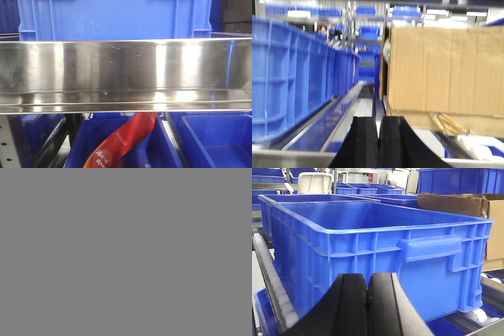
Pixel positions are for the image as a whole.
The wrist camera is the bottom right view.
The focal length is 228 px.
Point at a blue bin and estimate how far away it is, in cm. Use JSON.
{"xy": [372, 242], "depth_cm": 28.1}
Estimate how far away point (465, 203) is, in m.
0.647
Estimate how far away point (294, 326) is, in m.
0.074
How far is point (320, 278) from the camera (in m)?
0.291
